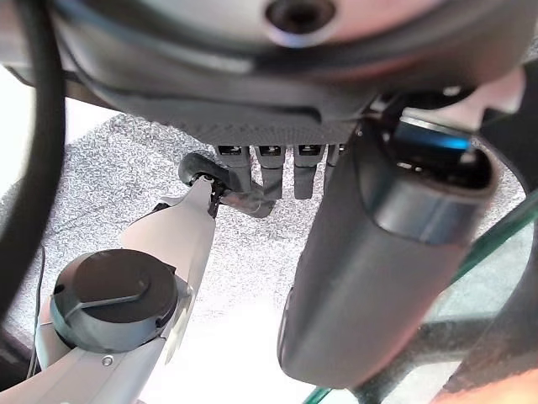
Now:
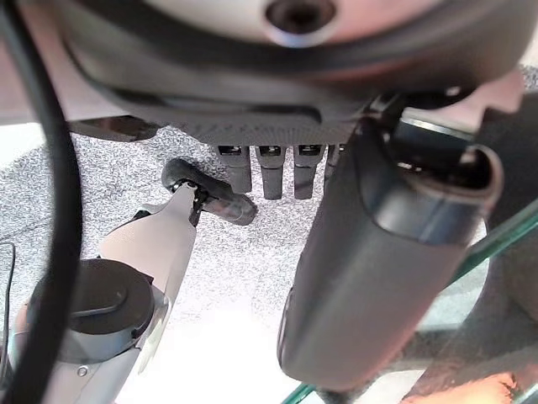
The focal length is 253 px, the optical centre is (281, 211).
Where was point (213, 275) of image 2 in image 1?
[233, 270]
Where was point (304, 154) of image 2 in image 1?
on the gripper
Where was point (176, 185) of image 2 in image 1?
[193, 178]
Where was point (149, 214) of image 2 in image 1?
[168, 206]
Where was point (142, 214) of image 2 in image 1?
[161, 206]
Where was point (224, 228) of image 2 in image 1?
[243, 221]
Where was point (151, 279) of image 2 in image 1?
[174, 268]
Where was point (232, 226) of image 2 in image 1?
[250, 219]
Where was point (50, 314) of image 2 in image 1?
moved
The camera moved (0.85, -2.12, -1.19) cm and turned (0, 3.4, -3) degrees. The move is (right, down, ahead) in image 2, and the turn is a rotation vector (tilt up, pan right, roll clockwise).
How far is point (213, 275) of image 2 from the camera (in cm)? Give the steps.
In image 1: (233, 270)
Lens distortion: small
Corrected for the turn = (233, 270) rotated by (0, -3.4, 3) degrees = (214, 268)
Disparity in y = 268 - 275 = -7 px, too small to triangulate
Estimated depth ≈ 66.0 cm
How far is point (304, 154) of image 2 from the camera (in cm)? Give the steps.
In image 1: it moves with the camera, so can't triangulate
Estimated depth ≈ 12.4 cm
